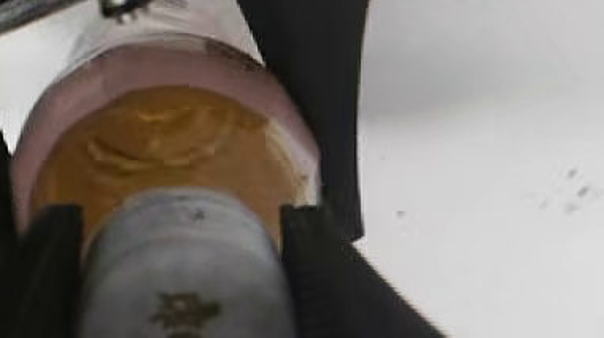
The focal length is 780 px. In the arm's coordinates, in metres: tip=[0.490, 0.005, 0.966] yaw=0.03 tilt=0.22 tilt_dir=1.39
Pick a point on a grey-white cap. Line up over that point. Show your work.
Grey-white cap: pixel (188, 314)
Spot straight below the gripper: (185, 268)
Error right in the image ≈ -0.001 m
Error up in the image ≈ 0.003 m
Image right, in the arm's axes = (cos(yaw), sin(yaw)) = (cos(0.03), sin(0.03)) = (1.000, 0.030)
Image up, in the arm's axes = (-sin(yaw), cos(yaw)) = (-0.030, 1.000)
Move = error right * image right + error up * image up = -0.001 * (1.000, 0.030) + 0.003 * (-0.030, 1.000) = (-0.001, 0.003) m
Goal = tip + move = (0.490, 0.005) + (-0.001, 0.003) = (0.489, 0.008) m
Distance to move = sqrt((-0.001)^2 + 0.003^2) = 0.003 m
Lined up before the move (within 0.02 m)? 0.003 < 0.02, so yes
